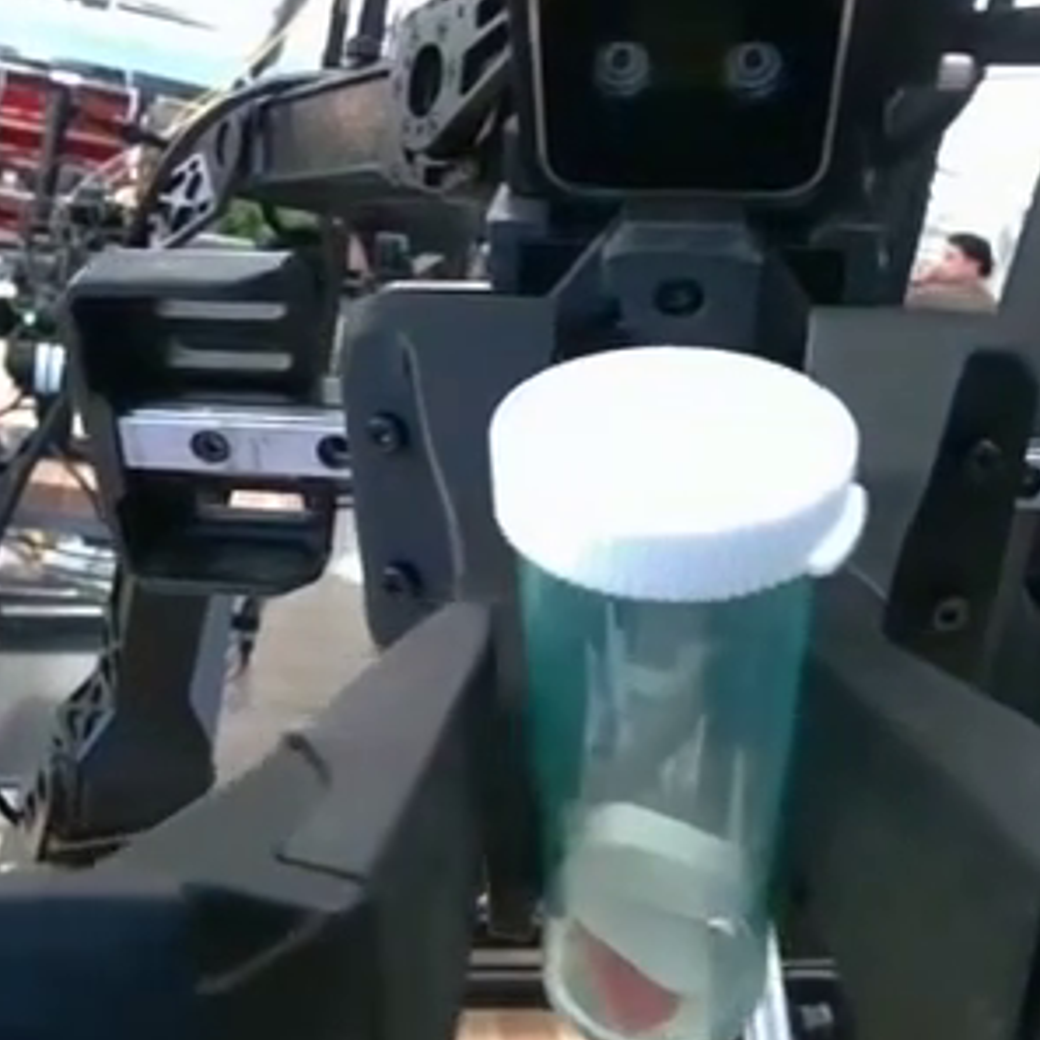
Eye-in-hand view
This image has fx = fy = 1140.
the white cap near (670, 449) grip opening ... 0.03 metres
sensor-to-white cap near (670, 449) distance ... 0.08 metres
